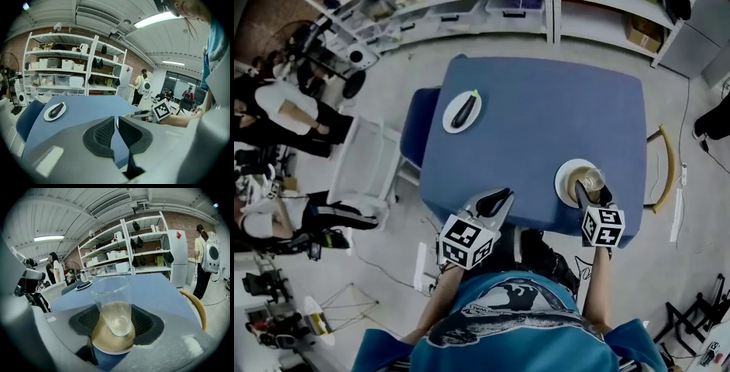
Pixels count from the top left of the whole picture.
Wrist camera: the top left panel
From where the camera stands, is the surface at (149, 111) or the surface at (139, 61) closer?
the surface at (149, 111)

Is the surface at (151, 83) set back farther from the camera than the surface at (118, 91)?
yes

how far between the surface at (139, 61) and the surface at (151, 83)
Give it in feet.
roughly 7.3 ft

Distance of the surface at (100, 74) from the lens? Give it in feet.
roughly 4.5 ft

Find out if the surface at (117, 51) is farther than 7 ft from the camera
no

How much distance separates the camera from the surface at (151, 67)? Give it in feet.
roughly 12.2 ft

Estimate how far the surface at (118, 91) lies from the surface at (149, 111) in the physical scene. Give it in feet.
roughly 5.6 ft

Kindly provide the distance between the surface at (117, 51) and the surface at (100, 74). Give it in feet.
roughly 3.3 ft

